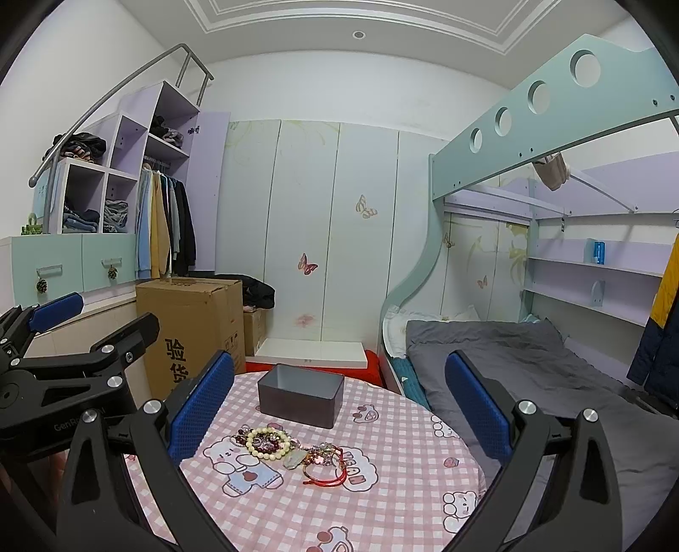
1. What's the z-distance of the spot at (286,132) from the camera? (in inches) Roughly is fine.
60 in, roughly.
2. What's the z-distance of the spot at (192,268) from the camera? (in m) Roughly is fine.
About 1.50 m.
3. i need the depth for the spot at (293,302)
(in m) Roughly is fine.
The depth is 1.64 m.
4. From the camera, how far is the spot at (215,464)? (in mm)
I'd say 274 mm.
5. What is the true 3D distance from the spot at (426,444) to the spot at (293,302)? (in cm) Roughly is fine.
Estimated: 136 cm.
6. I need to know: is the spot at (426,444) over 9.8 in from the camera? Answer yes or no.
yes
